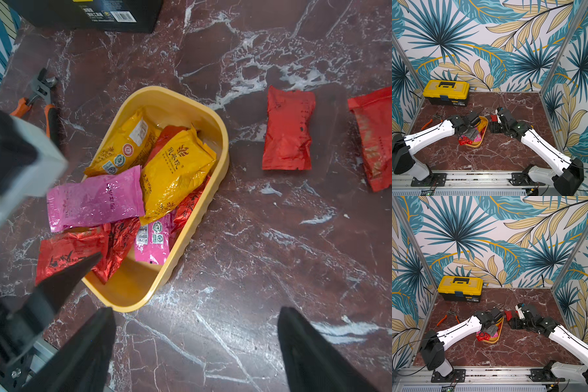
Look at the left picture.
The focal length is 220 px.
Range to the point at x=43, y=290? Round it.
0.14 m

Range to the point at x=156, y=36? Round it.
0.38 m

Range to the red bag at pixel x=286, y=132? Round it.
0.25 m

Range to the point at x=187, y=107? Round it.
0.27 m

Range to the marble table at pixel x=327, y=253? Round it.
0.25 m

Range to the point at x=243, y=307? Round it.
0.27 m

